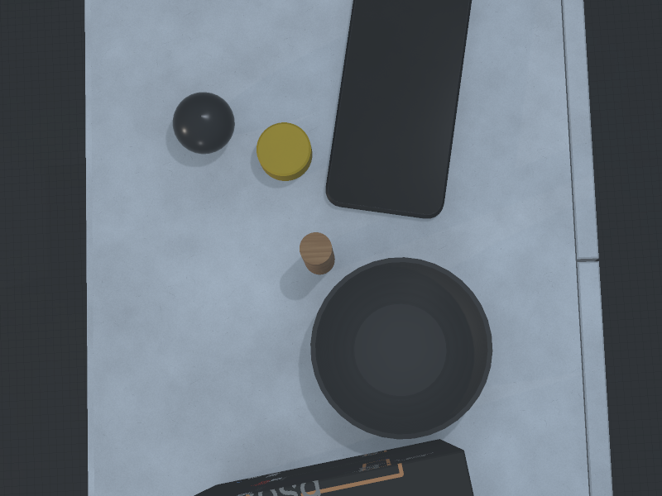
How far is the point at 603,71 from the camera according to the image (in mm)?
2140

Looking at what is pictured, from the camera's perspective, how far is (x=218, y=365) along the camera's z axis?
806 mm

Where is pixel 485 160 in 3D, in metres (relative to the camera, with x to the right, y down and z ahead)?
(0.100, -0.057, 0.817)

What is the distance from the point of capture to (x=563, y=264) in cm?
80.7

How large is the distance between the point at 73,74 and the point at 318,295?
1467 mm

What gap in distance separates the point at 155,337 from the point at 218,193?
10.2 centimetres

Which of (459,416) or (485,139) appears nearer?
(459,416)

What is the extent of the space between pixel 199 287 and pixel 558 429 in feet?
0.809

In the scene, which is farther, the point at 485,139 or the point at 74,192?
the point at 74,192

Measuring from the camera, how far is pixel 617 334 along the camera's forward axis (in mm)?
2083

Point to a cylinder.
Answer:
(284, 151)

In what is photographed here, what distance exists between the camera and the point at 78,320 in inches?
83.30

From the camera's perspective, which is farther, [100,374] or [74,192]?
[74,192]

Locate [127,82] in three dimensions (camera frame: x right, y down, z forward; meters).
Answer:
(-0.135, -0.110, 0.832)

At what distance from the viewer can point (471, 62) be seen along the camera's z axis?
32.52 inches

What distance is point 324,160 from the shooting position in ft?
2.693

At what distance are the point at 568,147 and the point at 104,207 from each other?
30.5cm

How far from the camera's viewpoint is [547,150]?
0.817 meters
